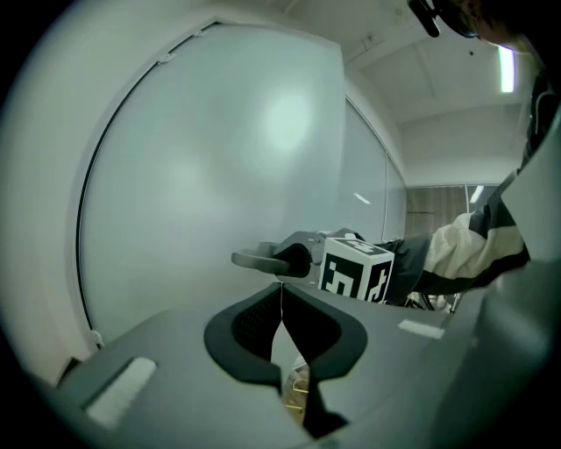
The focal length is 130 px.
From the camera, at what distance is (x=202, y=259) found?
42.7 centimetres

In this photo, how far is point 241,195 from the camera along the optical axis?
1.610 ft

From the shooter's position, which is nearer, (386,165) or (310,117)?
(310,117)

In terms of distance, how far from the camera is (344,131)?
78.8 cm

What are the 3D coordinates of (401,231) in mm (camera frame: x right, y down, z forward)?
(1901, 131, 1669)

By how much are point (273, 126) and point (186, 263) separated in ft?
2.217

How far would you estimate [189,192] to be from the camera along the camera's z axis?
0.396 metres

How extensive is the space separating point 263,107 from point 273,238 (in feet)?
2.012

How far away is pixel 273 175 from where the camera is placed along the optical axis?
0.555 meters

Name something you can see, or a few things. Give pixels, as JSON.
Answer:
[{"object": "handle", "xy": [259, 259]}]

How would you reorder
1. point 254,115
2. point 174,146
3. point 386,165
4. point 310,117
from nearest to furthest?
point 174,146, point 254,115, point 310,117, point 386,165

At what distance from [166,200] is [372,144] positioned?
1593 millimetres

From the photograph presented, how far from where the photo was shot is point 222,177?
0.450 meters

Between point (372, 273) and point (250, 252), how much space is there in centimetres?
46.7

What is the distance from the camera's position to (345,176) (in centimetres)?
79.5

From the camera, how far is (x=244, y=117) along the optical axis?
0.467 meters

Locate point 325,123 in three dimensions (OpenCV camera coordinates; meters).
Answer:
(0.278, -0.619, 0.684)

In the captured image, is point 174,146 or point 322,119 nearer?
point 174,146
